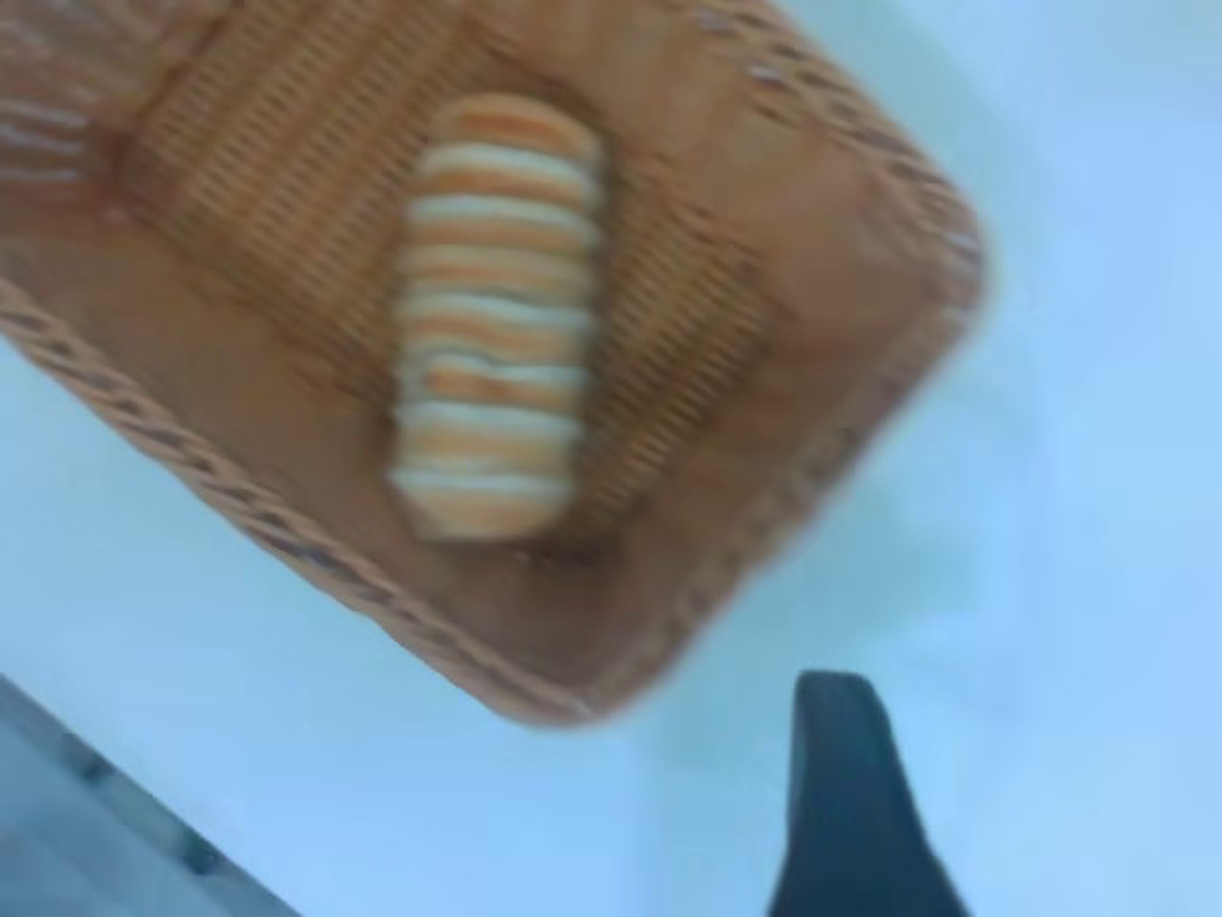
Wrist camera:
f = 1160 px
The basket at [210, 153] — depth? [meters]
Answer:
0.401 m
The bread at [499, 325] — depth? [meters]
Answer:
0.362 m
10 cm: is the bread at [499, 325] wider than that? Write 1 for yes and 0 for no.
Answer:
0
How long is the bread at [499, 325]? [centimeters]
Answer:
14.0 cm
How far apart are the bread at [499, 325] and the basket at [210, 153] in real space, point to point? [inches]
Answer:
5.0 in
